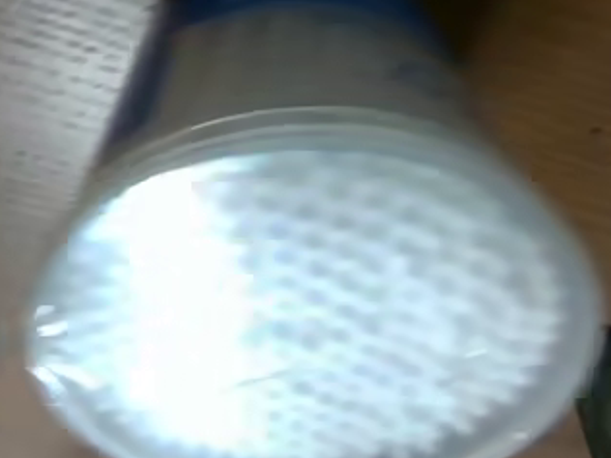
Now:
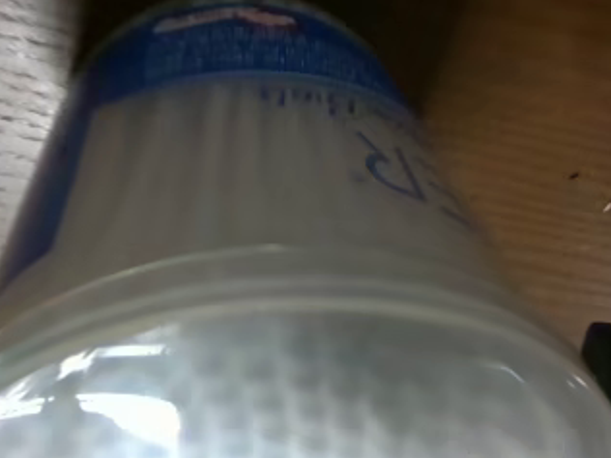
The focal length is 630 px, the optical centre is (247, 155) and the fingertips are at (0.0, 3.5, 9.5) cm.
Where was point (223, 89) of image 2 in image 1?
[283, 13]
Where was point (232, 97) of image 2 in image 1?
[293, 23]
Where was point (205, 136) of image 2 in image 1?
[268, 49]
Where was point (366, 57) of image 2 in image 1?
out of view
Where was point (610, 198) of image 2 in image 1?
out of view
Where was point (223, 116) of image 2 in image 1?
[283, 36]
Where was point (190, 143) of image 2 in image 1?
[256, 47]
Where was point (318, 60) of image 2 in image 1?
out of view
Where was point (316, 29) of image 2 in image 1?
out of view
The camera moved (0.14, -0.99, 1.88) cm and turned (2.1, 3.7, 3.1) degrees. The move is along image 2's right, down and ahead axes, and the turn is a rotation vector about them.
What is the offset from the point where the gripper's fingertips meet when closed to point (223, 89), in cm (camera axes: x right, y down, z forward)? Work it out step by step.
Match in image 1: (283, 13)
Lens distortion: small
Without the rotation = (283, 13) rotated by (-2.1, -3.7, -3.1) degrees = (235, 37)
Parallax in y = 37 − 89 = -52 px
Pixels from centre = 37 − 155 = -118 px
Depth = (focal length × move down − pixels from centre × move ahead) ÷ parallax = (630 × (-0.99) − (-118) × 1.88) ÷ (-52) = (-623.7 − (-221.84)) ÷ (-52) = -401.86 ÷ (-52) = 7.7 cm
Right of the camera = (x − centre x) × depth ÷ focal length = (223 − 247) × 7.7 ÷ 630 = -0.3 cm
Down from the camera = (y − centre y) × depth ÷ focal length = (89 − 155) × 7.7 ÷ 630 = -0.8 cm
Offset = (right, down, depth) − fingertips = (-0.3, -0.8, 7.7) − (0.0, 3.5, 9.5) = (-0.3, -4.3, -1.8) cm
Between the fingers? no
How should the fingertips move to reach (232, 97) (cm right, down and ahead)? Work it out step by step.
Match in image 1: (293, 23)
Lens distortion: small
Without the rotation = (293, 23) rotated by (-2.1, -3.7, -3.1) degrees = (246, 46)
Parallax in y = 46 − 97 = -51 px
Pixels from centre = 46 − 155 = -109 px
Depth = (focal length × move down − pixels from centre × move ahead) ÷ parallax = (630 × (-0.99) − (-109) × 1.88) ÷ (-51) = (-623.7 − (-204.92)) ÷ (-51) = -418.78 ÷ (-51) = 8.2 cm
Right of the camera = (x − centre x) × depth ÷ focal length = (232 − 247) × 8.2 ÷ 630 = -0.2 cm
Down from the camera = (y − centre y) × depth ÷ focal length = (97 − 155) × 8.2 ÷ 630 = -0.8 cm
Offset = (right, down, depth) − fingertips = (-0.2, -0.8, 8.2) − (0.0, 3.5, 9.5) = (-0.2, -4.3, -1.3) cm
Between the fingers? no
